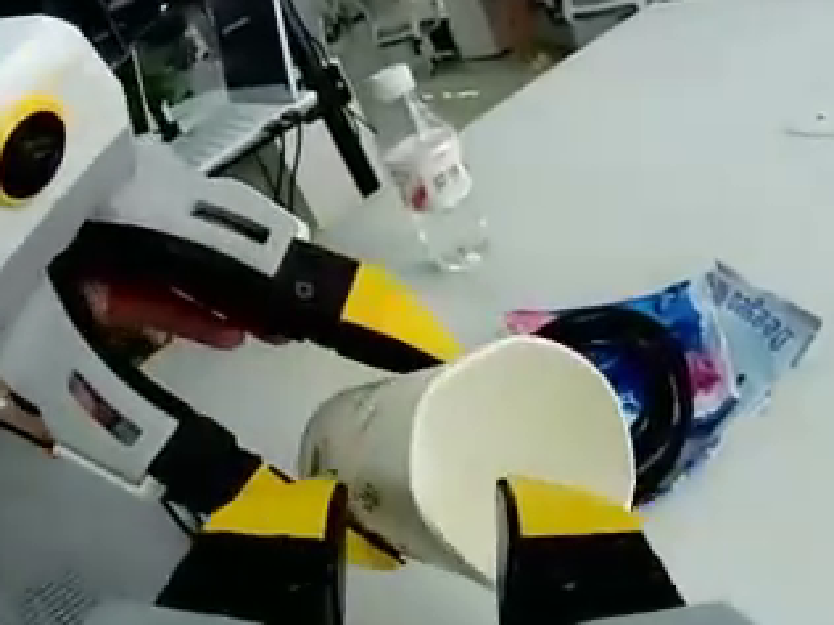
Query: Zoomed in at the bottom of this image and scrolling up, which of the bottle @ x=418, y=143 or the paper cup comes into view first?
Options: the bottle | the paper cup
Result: the paper cup
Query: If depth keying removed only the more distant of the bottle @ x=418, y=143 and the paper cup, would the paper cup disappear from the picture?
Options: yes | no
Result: no
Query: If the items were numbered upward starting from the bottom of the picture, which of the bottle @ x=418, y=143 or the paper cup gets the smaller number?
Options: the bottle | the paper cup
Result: the paper cup
